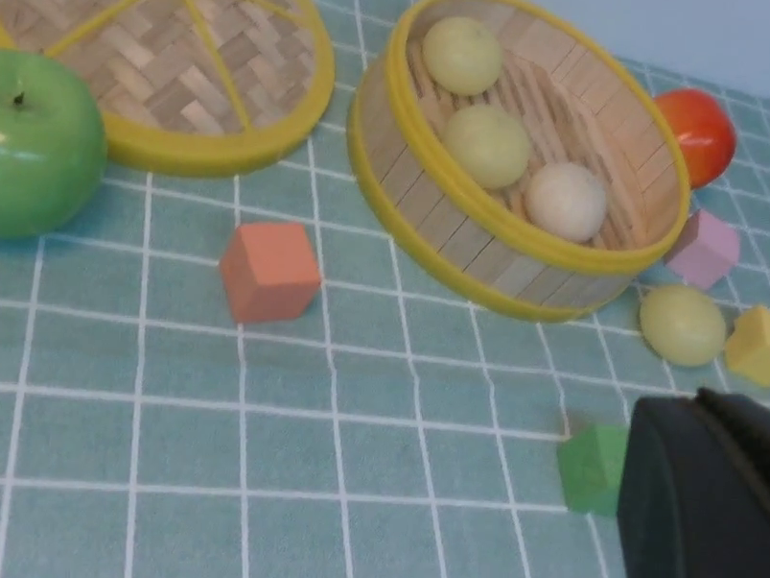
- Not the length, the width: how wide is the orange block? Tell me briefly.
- Just about 48 millimeters.
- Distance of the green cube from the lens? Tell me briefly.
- Looks like 459 millimeters.
